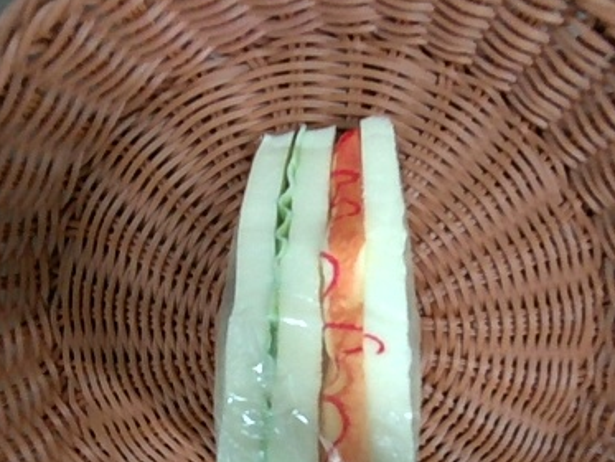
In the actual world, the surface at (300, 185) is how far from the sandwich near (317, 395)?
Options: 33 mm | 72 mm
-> 72 mm
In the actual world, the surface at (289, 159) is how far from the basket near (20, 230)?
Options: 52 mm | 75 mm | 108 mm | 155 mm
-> 108 mm
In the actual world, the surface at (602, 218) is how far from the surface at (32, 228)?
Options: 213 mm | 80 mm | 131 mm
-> 213 mm
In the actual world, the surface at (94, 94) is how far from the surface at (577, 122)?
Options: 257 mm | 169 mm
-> 169 mm
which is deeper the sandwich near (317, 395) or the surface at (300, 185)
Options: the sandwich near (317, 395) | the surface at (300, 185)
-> the surface at (300, 185)
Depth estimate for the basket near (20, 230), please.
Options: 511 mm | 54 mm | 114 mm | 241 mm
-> 241 mm
